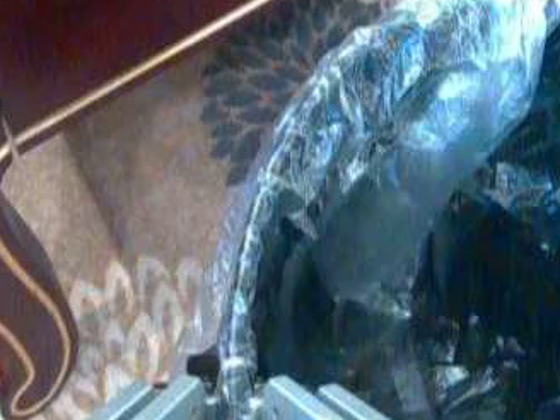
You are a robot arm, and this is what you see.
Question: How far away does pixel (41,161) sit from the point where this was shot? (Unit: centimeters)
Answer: 72.1cm

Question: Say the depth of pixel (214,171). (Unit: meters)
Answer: 0.757m

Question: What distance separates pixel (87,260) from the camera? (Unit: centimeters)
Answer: 67.4cm

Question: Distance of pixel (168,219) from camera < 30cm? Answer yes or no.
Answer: No

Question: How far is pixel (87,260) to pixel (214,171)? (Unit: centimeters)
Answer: 19.3cm

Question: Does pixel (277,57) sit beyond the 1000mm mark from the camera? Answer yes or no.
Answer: No

